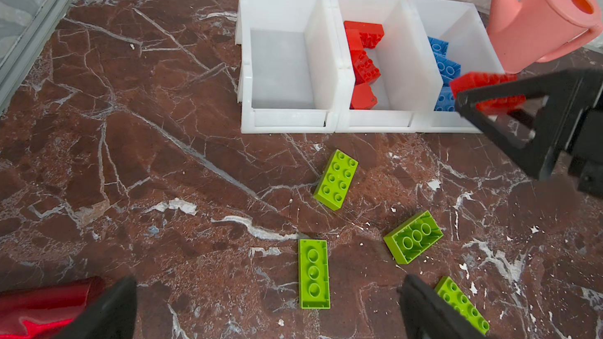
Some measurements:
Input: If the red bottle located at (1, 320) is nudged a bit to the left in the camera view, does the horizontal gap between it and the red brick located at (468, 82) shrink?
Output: no
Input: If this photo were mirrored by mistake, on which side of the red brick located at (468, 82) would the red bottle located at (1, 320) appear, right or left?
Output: right
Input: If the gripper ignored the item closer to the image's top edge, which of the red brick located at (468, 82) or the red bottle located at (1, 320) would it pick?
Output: the red bottle
